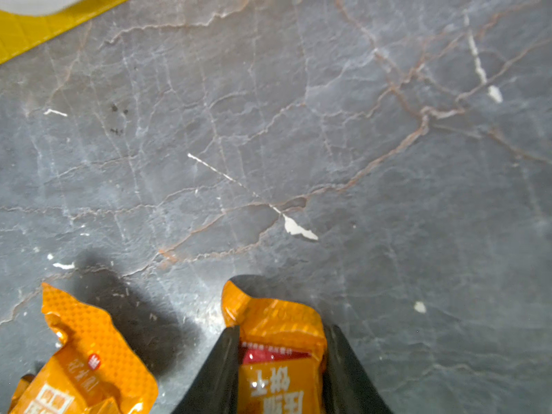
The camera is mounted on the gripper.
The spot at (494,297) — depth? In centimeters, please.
Roughly 8 centimeters
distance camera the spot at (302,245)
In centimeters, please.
Roughly 10 centimeters
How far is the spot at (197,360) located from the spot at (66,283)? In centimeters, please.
Roughly 8 centimeters
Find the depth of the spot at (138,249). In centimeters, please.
Roughly 11 centimeters
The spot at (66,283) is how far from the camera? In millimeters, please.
Roughly 124 millimeters
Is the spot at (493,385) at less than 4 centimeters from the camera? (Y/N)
N
